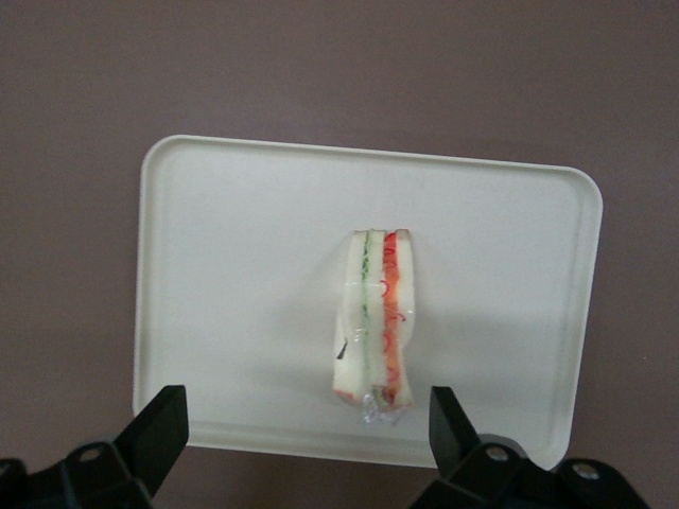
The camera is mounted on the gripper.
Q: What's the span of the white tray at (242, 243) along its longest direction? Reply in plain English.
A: That's around 383 millimetres.
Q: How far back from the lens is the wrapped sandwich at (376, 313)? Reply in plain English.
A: Maybe 298 millimetres.
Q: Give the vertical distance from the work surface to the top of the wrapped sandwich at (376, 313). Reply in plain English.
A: It reaches 63 millimetres.
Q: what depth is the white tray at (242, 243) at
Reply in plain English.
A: Maybe 347 millimetres.
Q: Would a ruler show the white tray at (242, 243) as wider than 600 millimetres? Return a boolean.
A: false
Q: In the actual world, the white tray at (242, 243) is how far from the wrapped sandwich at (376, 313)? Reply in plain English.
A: About 130 millimetres apart.
